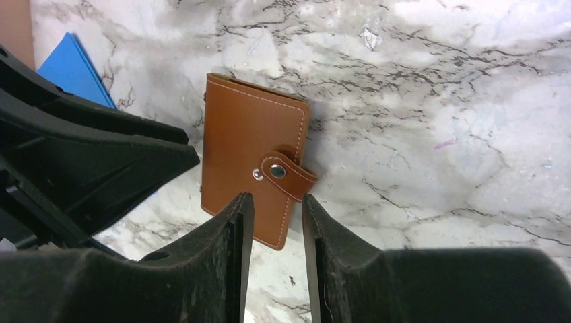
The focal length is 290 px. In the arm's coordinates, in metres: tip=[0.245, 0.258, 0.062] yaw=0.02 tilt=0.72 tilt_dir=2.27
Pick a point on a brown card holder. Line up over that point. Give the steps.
Brown card holder: at (256, 118)
Spot straight below the gripper: (304, 178)
Gap right in the picture ≈ -0.031 m
Gap up in the picture ≈ 0.035 m
Picture right, in the arm's axes = (cos(yaw), sin(yaw)) = (cos(0.02), sin(0.02)) = (1.000, 0.020)
Picture up, in the arm's axes = (-sin(yaw), cos(yaw)) = (-0.020, 1.000)
Move = gap right × picture right + gap up × picture up = -0.031 × (1.000, 0.020) + 0.035 × (-0.020, 1.000) = (-0.032, 0.034) m
Target = tip + move = (0.245, 0.258) + (-0.032, 0.034) = (0.213, 0.292) m
Length of the move = √((-0.032)² + 0.034²) = 0.047 m
Lined up already (within 0.02 m)? 0.047 ≥ 0.02, so no
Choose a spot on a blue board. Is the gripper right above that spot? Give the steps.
Blue board: at (66, 68)
Spot straight below the gripper: (304, 178)
Gap right in the picture ≈ -0.250 m
Gap up in the picture ≈ 0.064 m
Picture right, in the arm's axes = (cos(yaw), sin(yaw)) = (cos(0.02), sin(0.02)) = (1.000, 0.020)
Picture up, in the arm's axes = (-sin(yaw), cos(yaw)) = (-0.020, 1.000)
Move = gap right × picture right + gap up × picture up = -0.250 × (1.000, 0.020) + 0.064 × (-0.020, 1.000) = (-0.251, 0.059) m
Target = tip + move = (0.245, 0.258) + (-0.251, 0.059) = (-0.006, 0.317) m
Length of the move = √((-0.251)² + 0.059²) = 0.258 m
Lined up (within 0.02 m)? 0.258 ≥ 0.02, so no
